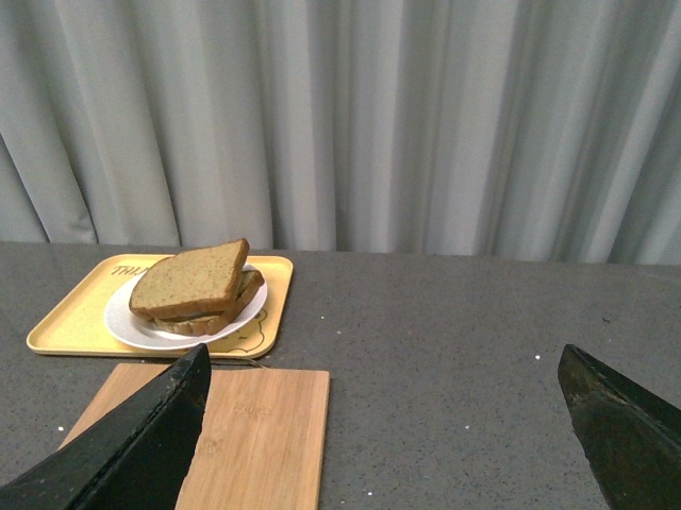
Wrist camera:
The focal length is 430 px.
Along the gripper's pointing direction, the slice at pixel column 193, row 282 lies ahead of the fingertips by 35.2 cm.
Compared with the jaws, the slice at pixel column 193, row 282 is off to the left.
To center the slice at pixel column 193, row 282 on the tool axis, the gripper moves 18.7 cm left and 20.9 cm down.
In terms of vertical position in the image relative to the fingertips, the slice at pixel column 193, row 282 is further up.
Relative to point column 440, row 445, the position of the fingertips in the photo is higher.
